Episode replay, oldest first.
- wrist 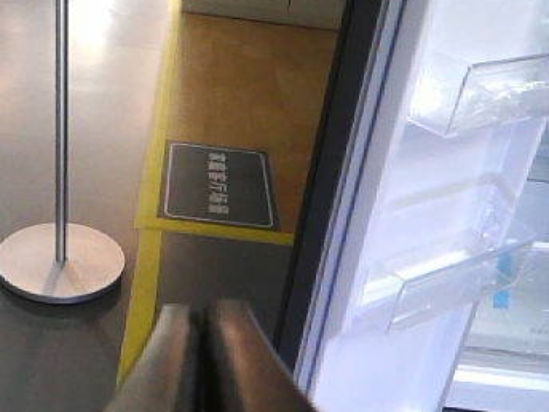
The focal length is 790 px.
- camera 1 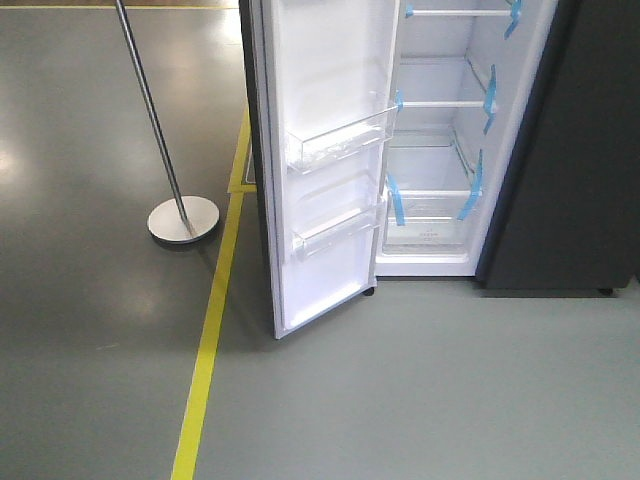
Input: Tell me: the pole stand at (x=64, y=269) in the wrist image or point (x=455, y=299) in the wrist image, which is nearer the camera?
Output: The closer one is point (x=455, y=299) in the wrist image.
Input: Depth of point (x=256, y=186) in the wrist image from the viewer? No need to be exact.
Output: Point (x=256, y=186) in the wrist image sits about 218 cm away.
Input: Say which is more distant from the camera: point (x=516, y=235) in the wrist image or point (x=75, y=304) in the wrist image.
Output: Point (x=75, y=304) in the wrist image, it's more distant.
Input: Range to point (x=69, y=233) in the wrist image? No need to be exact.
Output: Its depth is about 174 cm.
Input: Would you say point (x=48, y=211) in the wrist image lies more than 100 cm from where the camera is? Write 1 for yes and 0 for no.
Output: 1
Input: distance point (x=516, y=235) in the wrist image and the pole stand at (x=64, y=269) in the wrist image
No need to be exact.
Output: Roughly 88 cm in a straight line.
